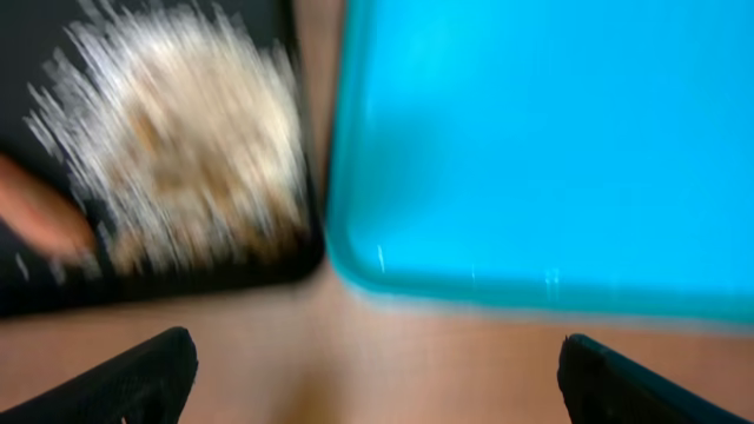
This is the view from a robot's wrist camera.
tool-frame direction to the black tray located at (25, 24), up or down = Up
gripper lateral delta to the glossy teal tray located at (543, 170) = Right by 11.0 centimetres
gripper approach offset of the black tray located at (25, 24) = 14.4 centimetres
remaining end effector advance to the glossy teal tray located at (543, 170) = 17.0 centimetres
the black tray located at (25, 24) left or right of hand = Left
